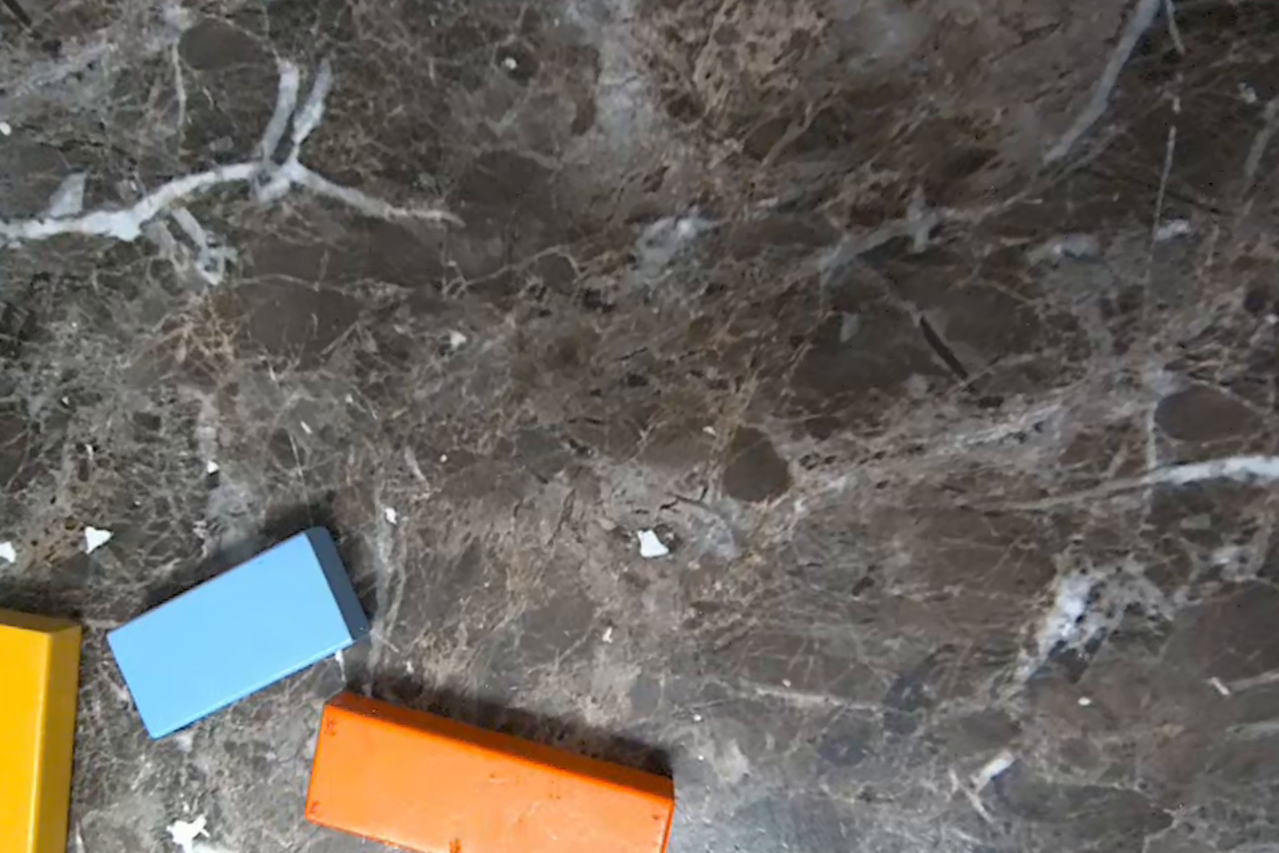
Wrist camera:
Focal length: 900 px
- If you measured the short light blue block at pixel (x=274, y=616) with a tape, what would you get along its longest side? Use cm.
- 6 centimeters.
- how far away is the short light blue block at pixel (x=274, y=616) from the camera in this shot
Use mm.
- 219 millimeters.
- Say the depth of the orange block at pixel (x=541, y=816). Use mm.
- 215 millimeters.
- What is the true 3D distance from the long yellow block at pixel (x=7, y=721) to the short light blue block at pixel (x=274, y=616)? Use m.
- 0.08 meters.
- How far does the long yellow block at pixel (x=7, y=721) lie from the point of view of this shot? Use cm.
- 23 centimeters.
